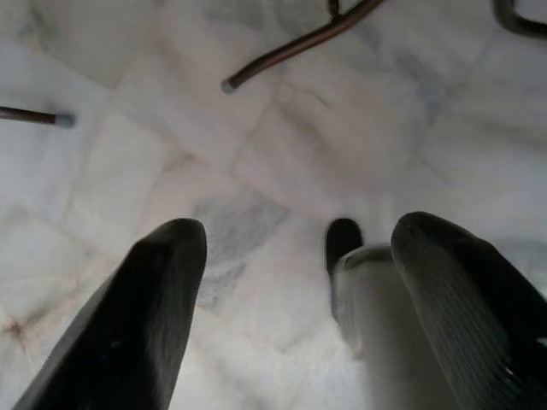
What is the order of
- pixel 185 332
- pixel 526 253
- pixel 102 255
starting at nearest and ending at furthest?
pixel 185 332
pixel 526 253
pixel 102 255

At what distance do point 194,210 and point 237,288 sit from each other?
169 millimetres

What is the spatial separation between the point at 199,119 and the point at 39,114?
0.326 m

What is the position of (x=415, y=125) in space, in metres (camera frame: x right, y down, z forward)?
(0.262, -0.140, 0.633)

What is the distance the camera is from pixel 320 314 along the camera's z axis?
0.641 meters

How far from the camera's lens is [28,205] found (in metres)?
0.704

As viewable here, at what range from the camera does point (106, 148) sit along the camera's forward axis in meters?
0.684

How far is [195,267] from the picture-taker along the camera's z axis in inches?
3.53

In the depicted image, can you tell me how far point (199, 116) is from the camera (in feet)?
2.170

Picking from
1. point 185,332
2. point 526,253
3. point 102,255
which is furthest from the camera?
point 102,255

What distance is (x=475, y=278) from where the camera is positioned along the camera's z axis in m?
0.065

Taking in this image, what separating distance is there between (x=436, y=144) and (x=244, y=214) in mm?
376

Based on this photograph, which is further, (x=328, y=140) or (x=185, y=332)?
(x=328, y=140)

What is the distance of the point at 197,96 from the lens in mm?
662

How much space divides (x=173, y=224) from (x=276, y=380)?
0.651 m

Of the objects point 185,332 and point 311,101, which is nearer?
point 185,332

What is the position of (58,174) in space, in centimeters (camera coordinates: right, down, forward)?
(-43.0, -5.4, 69.6)

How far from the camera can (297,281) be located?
2.118 ft

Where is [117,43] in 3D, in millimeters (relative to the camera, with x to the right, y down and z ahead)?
(-325, -330, 727)

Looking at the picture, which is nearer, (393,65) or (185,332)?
(185,332)

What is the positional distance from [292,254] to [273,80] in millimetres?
328

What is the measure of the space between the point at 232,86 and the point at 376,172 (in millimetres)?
311

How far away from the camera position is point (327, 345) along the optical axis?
63.9cm
